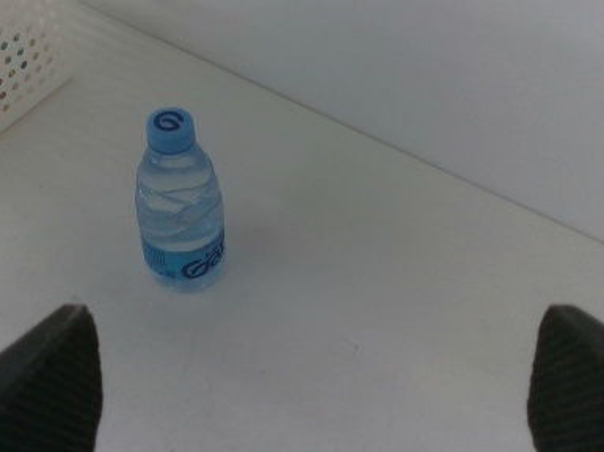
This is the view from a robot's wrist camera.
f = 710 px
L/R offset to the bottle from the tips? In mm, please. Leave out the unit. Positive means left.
+75

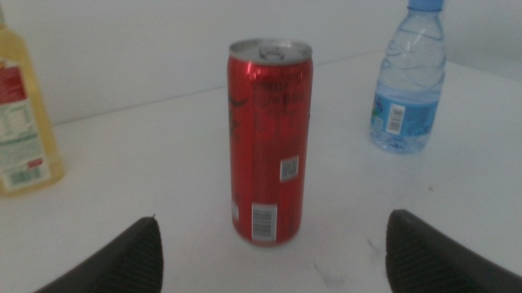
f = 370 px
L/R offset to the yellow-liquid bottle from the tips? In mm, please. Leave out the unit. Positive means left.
+207

